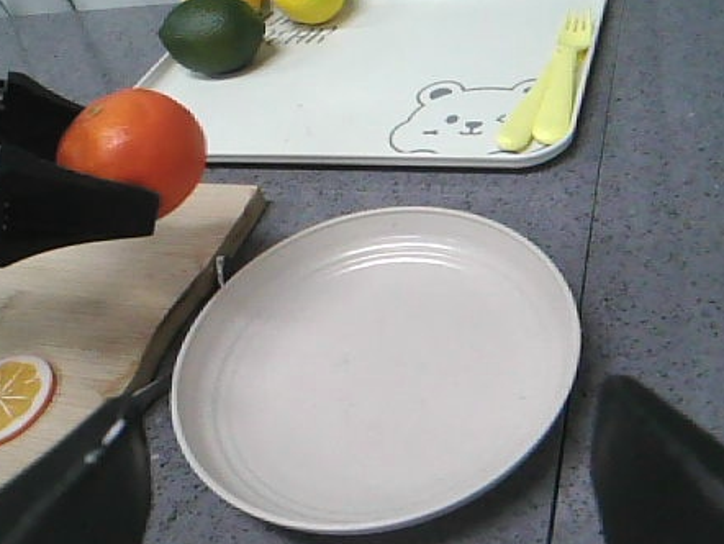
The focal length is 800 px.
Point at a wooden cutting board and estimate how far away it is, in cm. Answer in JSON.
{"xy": [100, 308], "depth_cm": 46.6}
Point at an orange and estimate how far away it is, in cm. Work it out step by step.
Pixel: (133, 136)
Opposite edges: (81, 113), (200, 176)
Size in the image = √((200 − 81)² + (176 − 113)²) = 135 px
Actual size ≈ 6.2 cm
Distance from the camera = focal length × actual size / size in the image = 800 × 6.2 / 135 = 36.7 cm
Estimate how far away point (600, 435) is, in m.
0.111
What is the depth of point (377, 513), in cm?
33.3
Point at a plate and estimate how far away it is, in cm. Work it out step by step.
Pixel: (385, 362)
Opposite edges: (191, 463), (563, 277)
Size in the image = √((563 − 191)² + (463 − 277)²) = 416 px
Actual size ≈ 19.0 cm
Distance from the camera = focal length × actual size / size in the image = 800 × 19.0 / 416 = 36.5 cm
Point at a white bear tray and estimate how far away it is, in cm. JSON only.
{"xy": [413, 79], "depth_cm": 61.3}
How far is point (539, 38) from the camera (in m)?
0.619
